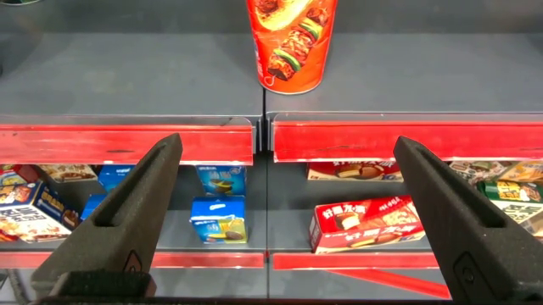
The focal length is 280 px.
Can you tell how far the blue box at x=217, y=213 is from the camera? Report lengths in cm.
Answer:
around 45.4 centimetres
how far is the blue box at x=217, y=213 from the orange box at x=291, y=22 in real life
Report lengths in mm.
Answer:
around 332 millimetres
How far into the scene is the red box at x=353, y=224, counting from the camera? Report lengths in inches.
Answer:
around 18.2 inches
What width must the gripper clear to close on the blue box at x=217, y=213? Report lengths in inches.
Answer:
around 3.5 inches
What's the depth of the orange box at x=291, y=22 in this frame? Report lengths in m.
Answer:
around 0.208 metres
